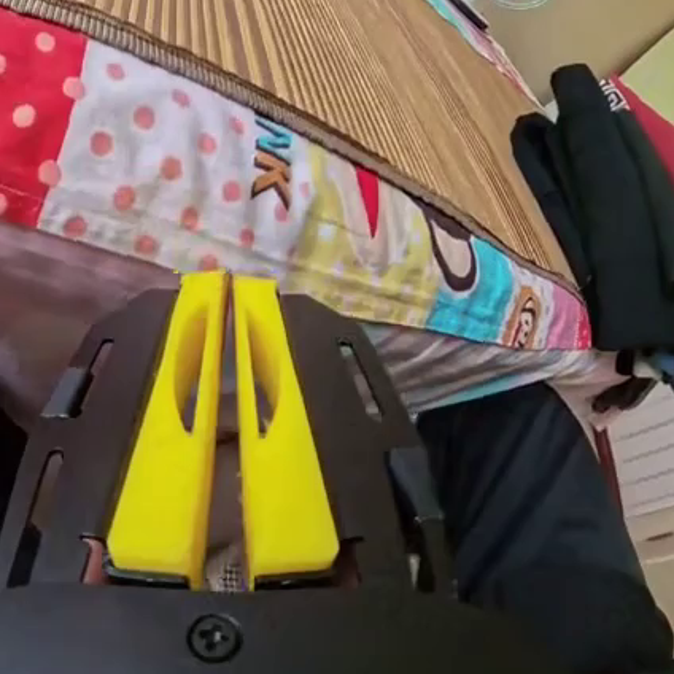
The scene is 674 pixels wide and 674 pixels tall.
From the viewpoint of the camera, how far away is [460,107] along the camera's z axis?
58.9 centimetres

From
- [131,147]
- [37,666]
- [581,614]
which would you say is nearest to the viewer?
[37,666]

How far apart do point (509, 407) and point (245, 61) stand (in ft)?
1.736

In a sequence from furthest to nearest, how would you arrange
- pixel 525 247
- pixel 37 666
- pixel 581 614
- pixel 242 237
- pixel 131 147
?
pixel 525 247 > pixel 581 614 > pixel 242 237 > pixel 131 147 > pixel 37 666

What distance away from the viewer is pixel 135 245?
0.187 meters

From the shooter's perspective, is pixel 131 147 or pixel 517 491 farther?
pixel 517 491

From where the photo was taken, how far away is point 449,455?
599 millimetres

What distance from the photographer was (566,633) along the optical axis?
322mm

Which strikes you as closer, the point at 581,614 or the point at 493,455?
the point at 581,614

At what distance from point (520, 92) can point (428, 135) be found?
4.102 feet

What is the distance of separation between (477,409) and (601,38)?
9.155ft

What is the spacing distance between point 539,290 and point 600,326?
0.164 metres

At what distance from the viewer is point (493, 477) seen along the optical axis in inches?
20.70

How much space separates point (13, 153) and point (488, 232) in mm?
390

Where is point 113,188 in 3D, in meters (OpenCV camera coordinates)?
(-0.095, -0.064, 0.168)

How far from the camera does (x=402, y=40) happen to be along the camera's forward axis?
57.8cm

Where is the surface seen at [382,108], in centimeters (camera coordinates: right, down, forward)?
(4.6, -19.6, 36.2)

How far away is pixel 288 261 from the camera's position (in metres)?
0.246

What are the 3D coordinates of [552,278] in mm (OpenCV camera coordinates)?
(265, -64, 520)

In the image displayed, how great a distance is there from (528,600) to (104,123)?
49.3 cm

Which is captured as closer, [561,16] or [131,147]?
[131,147]

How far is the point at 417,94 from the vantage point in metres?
0.464

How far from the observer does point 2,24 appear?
120 mm
